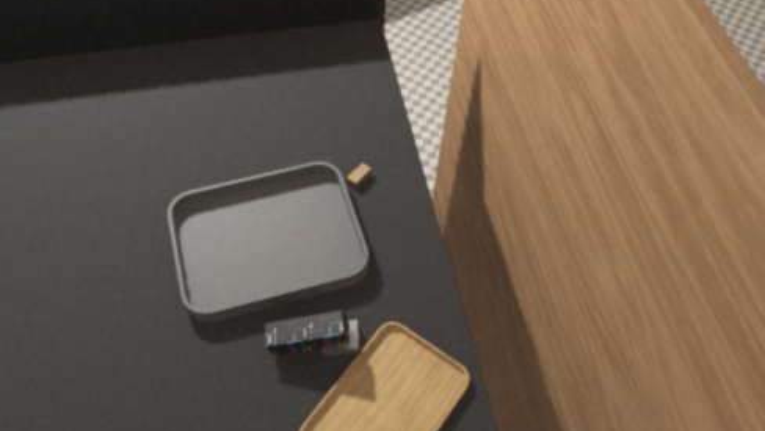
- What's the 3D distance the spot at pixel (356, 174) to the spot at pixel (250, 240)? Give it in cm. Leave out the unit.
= 23.5
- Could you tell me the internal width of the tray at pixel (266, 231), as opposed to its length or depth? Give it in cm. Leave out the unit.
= 24.1
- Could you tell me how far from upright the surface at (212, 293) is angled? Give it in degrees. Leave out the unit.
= 90
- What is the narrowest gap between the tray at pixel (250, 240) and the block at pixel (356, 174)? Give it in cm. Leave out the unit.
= 1.1
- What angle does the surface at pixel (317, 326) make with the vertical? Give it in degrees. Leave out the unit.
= 75
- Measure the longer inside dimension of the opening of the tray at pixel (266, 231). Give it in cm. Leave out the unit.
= 30.9
